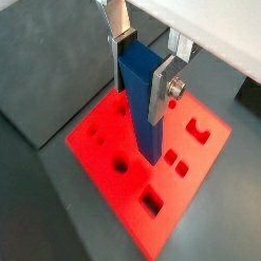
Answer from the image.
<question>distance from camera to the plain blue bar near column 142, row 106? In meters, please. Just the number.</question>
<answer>0.158</answer>
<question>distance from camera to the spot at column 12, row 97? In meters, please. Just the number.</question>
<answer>0.339</answer>
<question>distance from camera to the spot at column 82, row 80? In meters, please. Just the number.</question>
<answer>0.403</answer>
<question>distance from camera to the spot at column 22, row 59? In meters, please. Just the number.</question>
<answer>0.341</answer>
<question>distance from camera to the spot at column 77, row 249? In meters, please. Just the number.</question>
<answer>0.278</answer>
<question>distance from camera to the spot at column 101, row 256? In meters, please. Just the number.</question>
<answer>0.290</answer>
